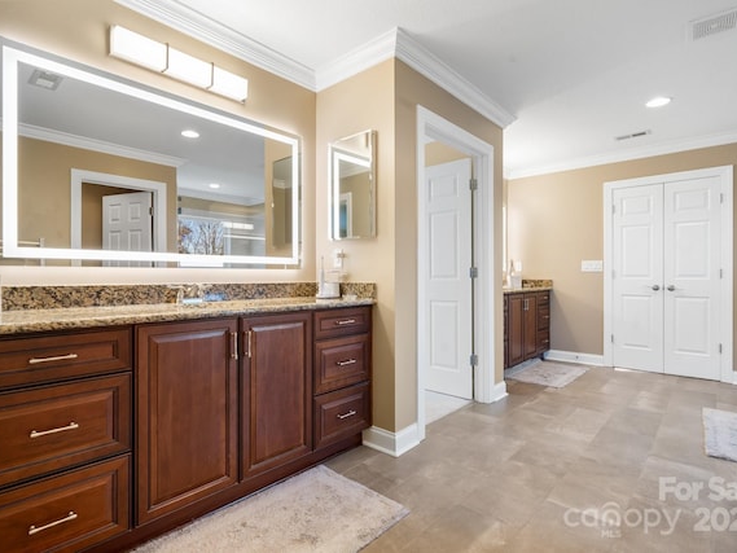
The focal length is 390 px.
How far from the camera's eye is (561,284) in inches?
194

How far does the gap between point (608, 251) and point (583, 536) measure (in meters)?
3.77

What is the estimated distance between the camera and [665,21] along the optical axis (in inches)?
85.8

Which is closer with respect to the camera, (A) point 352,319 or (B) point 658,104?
(A) point 352,319

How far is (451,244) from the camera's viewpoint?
3.55 metres

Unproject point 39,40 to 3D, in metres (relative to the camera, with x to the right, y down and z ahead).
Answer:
(-1.44, -1.03, 1.77)

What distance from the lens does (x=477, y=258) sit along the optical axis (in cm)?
336

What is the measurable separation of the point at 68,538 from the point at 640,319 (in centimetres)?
509

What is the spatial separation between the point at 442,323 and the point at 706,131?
3.27m

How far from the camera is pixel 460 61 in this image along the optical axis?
104 inches

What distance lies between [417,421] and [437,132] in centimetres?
201

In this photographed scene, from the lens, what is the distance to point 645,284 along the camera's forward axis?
14.2 ft

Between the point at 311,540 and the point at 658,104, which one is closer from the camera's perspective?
the point at 311,540

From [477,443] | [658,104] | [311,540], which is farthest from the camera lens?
[658,104]

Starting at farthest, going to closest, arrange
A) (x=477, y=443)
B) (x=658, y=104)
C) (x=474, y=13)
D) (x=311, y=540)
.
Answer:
1. (x=658, y=104)
2. (x=477, y=443)
3. (x=474, y=13)
4. (x=311, y=540)

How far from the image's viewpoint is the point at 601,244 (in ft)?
15.1

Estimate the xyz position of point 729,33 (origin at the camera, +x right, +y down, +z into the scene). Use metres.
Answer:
(2.13, -1.43, 2.27)

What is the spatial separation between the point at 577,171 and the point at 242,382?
4.66 metres

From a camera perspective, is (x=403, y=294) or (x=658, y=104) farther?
(x=658, y=104)

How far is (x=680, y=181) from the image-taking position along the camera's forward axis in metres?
4.12

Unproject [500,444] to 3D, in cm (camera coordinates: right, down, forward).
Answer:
(85, 108, 251)

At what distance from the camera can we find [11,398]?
1273mm

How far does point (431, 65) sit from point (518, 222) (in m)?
3.22
